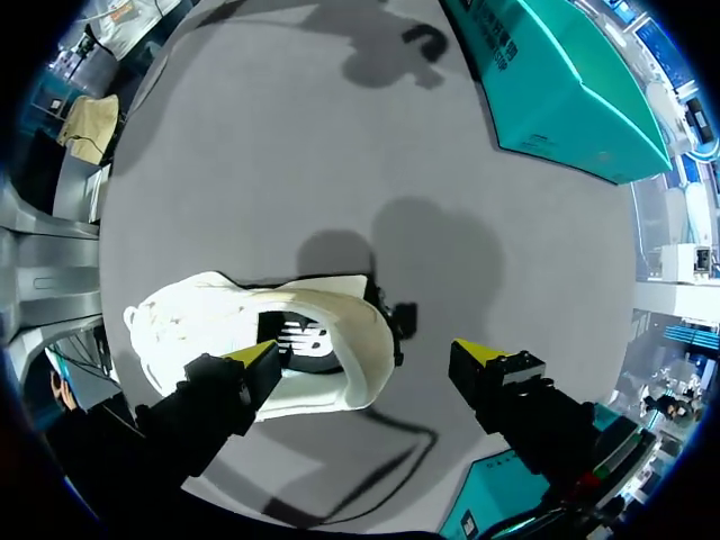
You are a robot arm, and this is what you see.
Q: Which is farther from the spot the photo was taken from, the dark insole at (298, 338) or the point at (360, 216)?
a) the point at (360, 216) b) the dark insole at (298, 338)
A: a)
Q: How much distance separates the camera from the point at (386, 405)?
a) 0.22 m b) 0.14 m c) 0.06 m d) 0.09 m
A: a)
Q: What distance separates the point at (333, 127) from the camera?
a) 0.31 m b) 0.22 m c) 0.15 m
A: b)
